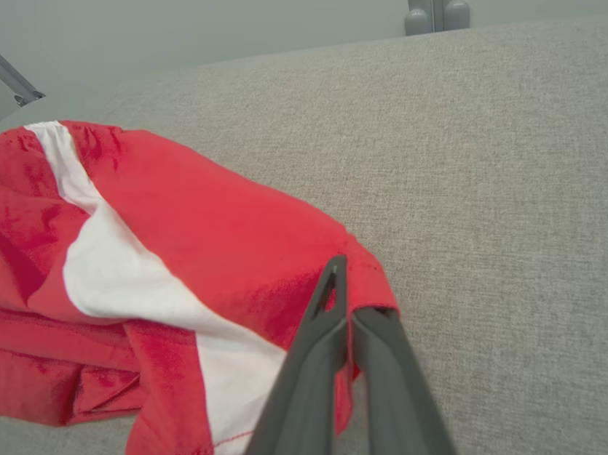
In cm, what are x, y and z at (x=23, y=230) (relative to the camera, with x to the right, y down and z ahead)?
(-12.9, 0.2, 17.5)

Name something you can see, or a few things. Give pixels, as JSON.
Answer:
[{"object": "red cloth", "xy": [220, 243]}]

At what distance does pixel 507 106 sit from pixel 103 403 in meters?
0.27

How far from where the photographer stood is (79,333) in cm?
16.2

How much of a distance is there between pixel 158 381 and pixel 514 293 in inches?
5.72

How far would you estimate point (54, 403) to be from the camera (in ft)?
0.57

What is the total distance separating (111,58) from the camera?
2.608 ft

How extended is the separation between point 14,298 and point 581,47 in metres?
0.34

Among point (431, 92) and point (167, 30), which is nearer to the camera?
point (431, 92)

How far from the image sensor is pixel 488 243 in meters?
0.16

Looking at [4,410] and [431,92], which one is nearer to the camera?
[4,410]

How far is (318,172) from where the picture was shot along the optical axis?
0.22 m

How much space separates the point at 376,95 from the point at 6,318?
0.24 metres

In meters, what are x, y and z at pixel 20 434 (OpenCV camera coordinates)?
(-0.156, 0.114, 0.203)

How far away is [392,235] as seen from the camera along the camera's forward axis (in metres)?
0.18

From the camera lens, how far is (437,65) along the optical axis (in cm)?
25.8

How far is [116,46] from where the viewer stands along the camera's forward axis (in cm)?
76.6

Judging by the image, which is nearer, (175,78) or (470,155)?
(470,155)
